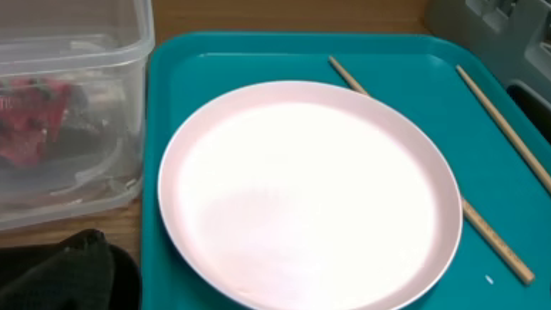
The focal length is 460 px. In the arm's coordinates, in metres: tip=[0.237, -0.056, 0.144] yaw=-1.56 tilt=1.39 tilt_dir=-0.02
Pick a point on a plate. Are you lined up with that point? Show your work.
Plate: pixel (312, 211)
Going straight down, the gripper lands: below the picture
Error right in the picture ≈ 0.016 m
Error up in the picture ≈ 0.129 m
Picture right, in the arm's axes = (cos(yaw), sin(yaw)) = (cos(-1.56), sin(-1.56)) = (0.011, -1.000)
Picture up, in the arm's axes = (-sin(yaw), cos(yaw)) = (1.000, 0.011)
Move = error right × picture right + error up × picture up = 0.016 × (0.011, -1.000) + 0.129 × (1.000, 0.011) = (0.129, -0.015) m
New position = tip + move = (0.237, -0.056) + (0.129, -0.015) = (0.366, -0.071) m
Distance to move = √(0.129² + (-0.015)²) = 0.130 m
Lined up (within 0.02 m)? 0.130 ≥ 0.02, so no
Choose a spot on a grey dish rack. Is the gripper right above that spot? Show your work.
Grey dish rack: pixel (543, 13)
Going straight down, the gripper lands: below the picture
Error right in the picture ≈ 0.186 m
Error up in the picture ≈ 0.288 m
Picture right, in the arm's axes = (cos(yaw), sin(yaw)) = (cos(-1.56), sin(-1.56)) = (0.011, -1.000)
Picture up, in the arm's axes = (-sin(yaw), cos(yaw)) = (1.000, 0.011)
Move = error right × picture right + error up × picture up = 0.186 × (0.011, -1.000) + 0.288 × (1.000, 0.011) = (0.290, -0.183) m
New position = tip + move = (0.237, -0.056) + (0.290, -0.183) = (0.527, -0.239) m
Distance to move = √(0.290² + (-0.183)²) = 0.343 m
Lined up (within 0.02 m)? 0.343 ≥ 0.02, so no
